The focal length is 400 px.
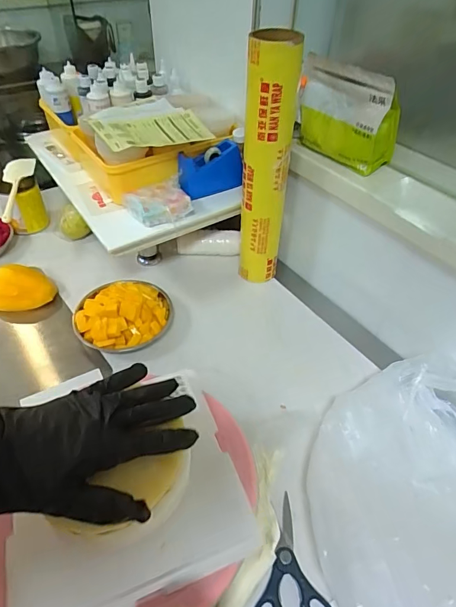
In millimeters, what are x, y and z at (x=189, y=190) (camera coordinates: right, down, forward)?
(-83, -243, 854)

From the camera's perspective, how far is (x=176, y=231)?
80.6 cm

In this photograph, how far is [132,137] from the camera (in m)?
0.730

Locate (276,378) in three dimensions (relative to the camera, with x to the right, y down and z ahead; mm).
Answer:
(87, 136, 721)

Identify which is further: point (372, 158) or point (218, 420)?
point (372, 158)

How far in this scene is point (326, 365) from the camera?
725 millimetres

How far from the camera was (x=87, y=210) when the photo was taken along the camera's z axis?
2.712ft

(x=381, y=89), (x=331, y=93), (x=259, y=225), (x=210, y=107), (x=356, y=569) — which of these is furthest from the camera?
(x=210, y=107)

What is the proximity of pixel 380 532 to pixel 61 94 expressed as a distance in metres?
1.113

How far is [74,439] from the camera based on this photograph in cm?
34.0

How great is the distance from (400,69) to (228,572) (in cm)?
115.6

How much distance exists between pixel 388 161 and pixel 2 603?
81.9 centimetres

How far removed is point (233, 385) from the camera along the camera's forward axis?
28.20 inches

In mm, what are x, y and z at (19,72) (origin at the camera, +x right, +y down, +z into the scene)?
(-901, -998, 1723)

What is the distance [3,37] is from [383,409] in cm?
278.2

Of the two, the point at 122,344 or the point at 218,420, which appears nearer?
the point at 218,420

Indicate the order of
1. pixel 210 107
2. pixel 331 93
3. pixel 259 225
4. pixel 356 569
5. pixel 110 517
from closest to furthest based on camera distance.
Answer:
pixel 110 517, pixel 356 569, pixel 331 93, pixel 259 225, pixel 210 107

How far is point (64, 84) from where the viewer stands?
3.190 ft

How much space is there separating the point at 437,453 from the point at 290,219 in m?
0.544

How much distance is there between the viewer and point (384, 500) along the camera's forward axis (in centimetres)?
49.9

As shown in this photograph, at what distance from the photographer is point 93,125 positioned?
31.36 inches

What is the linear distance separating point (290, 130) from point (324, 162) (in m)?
0.116
